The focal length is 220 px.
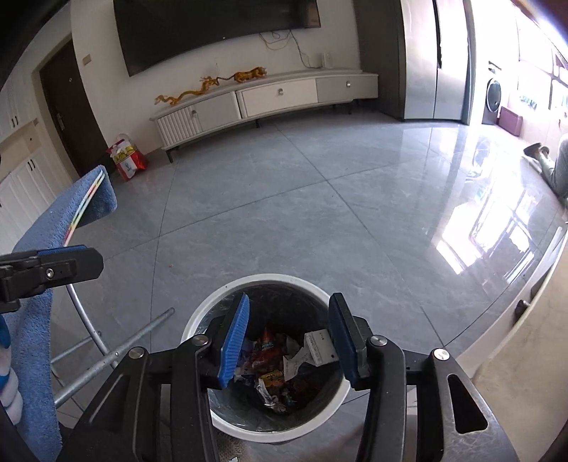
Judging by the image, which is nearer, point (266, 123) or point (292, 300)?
point (292, 300)

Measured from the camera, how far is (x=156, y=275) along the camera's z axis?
2.310 ft

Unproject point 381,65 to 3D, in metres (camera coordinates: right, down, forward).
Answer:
(0.764, -1.446, 1.224)

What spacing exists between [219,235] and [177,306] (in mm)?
310

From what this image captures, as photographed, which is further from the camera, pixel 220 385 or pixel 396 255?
pixel 396 255

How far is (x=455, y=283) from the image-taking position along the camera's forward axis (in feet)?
1.70

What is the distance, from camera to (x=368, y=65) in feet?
4.49

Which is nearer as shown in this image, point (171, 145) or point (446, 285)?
point (446, 285)

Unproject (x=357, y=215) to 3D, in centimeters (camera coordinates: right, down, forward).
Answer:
(25.0, -10.1, 76.3)

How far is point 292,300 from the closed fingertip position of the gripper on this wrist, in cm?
21.9

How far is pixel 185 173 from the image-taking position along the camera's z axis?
4.032 feet

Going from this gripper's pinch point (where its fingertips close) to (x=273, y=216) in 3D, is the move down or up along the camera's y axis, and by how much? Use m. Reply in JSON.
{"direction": "up", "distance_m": 0.134}

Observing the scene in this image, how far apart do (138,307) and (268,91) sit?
4.968 ft

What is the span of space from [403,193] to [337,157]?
0.42 m

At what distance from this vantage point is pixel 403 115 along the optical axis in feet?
4.35

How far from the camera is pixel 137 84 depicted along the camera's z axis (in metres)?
1.06

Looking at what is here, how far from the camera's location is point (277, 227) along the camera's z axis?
2.550 feet

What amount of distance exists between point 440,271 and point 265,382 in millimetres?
583

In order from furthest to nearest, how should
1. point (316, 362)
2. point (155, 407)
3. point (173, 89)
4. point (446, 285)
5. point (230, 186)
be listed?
1. point (173, 89)
2. point (230, 186)
3. point (446, 285)
4. point (316, 362)
5. point (155, 407)

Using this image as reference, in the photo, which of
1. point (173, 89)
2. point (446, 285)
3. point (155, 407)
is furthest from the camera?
point (173, 89)

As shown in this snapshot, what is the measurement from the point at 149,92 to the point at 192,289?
162.1 cm

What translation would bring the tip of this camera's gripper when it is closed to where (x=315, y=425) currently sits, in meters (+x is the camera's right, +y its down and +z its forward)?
(0.029, 0.169, 0.052)

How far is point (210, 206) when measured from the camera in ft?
3.06

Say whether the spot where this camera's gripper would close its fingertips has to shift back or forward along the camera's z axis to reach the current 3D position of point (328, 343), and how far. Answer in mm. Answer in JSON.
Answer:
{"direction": "forward", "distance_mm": 153}

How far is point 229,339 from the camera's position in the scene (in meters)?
0.08

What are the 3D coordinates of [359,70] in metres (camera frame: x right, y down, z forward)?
(0.615, -1.484, 1.375)

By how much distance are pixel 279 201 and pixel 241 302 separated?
797 mm
